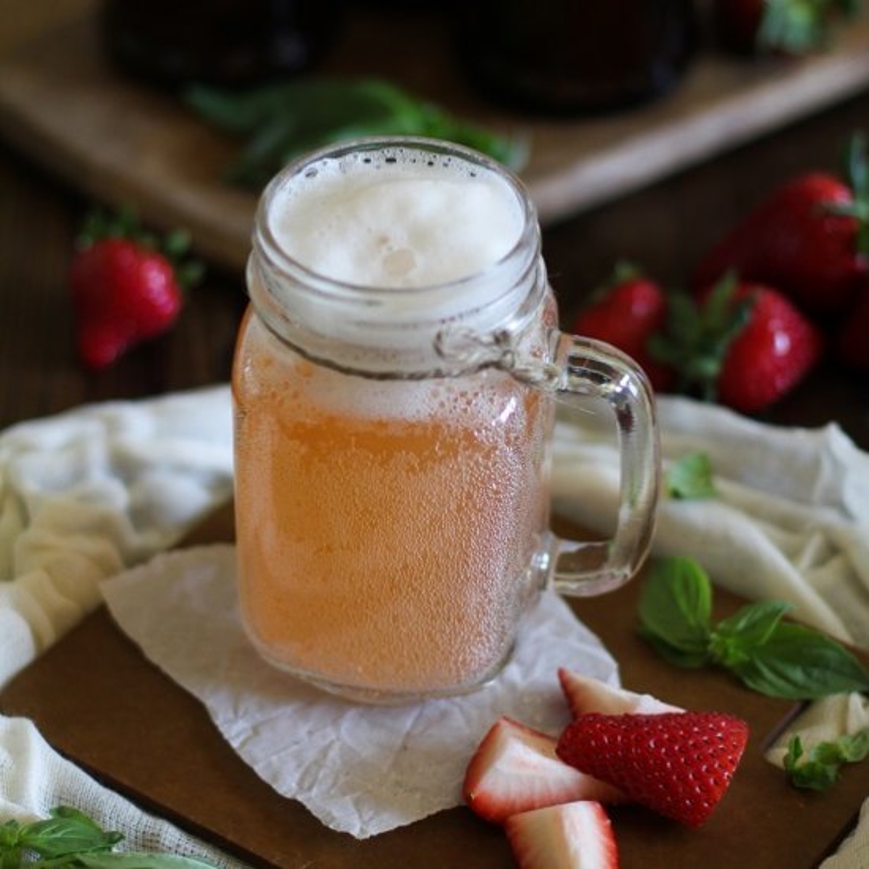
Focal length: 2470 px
> What's the grasp width for the glass handle at x=635, y=463?
A) 0.11 m
B) 0.06 m
C) 0.03 m
C) 0.03 m
> Give me the width of the pink beverage at x=394, y=421, please.
A) 0.28 m
B) 0.07 m
C) 0.04 m
D) 0.14 m
B) 0.07 m
> Tell me which is bigger: the red strawberry at x=661, y=757 or the pink beverage at x=394, y=421.
A) the pink beverage
B) the red strawberry
A) the pink beverage
> length the jar rim at x=373, y=291 please
A) 0.02 m
B) 0.06 m
C) 0.03 m
B) 0.06 m
> Guess the length of the green basil leaf at x=329, y=122.
A) 0.12 m
B) 0.22 m
A) 0.12 m
> Width of the red strawberry at x=661, y=757 please.
0.02 m
> which one is more distant the green basil leaf at x=329, y=122 or the glass handle at x=635, y=463
A) the green basil leaf
B) the glass handle
A) the green basil leaf
